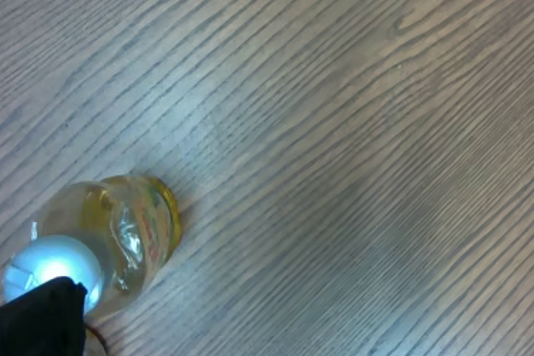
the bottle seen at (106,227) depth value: 0.19 m
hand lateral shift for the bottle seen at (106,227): 0.09 m left
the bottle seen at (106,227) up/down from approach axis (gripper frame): 0.04 m down
